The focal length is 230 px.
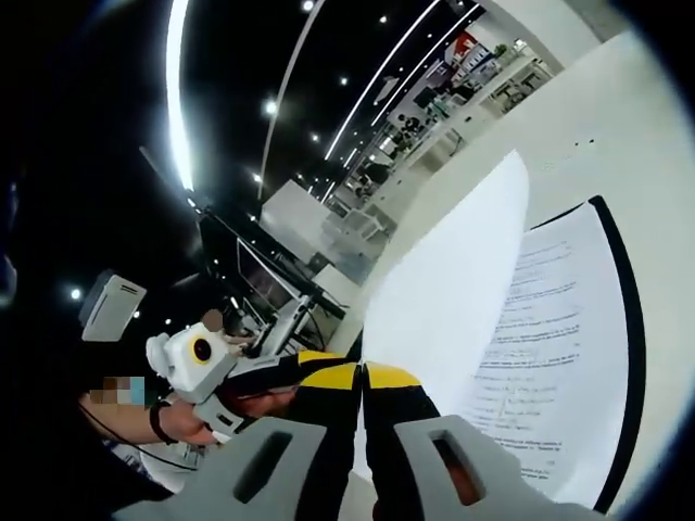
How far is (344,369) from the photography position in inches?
3.94

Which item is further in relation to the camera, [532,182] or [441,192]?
[441,192]

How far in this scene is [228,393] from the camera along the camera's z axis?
185 millimetres

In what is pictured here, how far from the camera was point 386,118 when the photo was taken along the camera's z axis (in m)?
4.550

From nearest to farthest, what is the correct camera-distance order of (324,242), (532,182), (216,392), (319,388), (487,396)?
1. (319,388)
2. (487,396)
3. (216,392)
4. (532,182)
5. (324,242)

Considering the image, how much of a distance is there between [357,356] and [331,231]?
3776mm

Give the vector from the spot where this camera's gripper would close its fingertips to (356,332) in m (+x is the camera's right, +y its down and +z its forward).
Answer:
(-0.003, 0.096, 0.401)

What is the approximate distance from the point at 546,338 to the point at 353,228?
3533mm

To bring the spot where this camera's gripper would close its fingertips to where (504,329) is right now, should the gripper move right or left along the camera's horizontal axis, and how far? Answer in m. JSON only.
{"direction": "right", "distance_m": 0.138}

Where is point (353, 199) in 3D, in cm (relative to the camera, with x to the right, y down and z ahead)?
(-6.1, -144.6, 484.0)

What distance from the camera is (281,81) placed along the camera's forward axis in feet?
7.108

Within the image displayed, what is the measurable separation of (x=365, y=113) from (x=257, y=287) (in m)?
5.240

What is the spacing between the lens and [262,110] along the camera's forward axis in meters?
2.565

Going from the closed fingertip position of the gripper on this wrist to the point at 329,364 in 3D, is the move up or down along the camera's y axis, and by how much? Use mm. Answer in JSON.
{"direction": "down", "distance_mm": 38}

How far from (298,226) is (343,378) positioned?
4571mm

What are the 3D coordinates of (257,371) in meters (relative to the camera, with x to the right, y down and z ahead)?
(-0.101, 0.109, 0.202)

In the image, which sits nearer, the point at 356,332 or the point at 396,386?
the point at 396,386

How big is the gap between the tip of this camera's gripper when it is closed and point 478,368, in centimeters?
12.8

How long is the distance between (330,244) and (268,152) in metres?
2.119

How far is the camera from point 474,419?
14.0 centimetres

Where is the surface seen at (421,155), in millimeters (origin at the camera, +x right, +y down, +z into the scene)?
(773, -1299, 2413)

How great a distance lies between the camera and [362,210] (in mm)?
3391

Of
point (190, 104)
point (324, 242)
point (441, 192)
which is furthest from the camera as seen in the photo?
point (324, 242)

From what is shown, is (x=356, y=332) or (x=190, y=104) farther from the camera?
(x=190, y=104)

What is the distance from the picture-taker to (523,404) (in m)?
0.112

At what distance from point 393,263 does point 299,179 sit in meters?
4.929

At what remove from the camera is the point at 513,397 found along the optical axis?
0.125 m
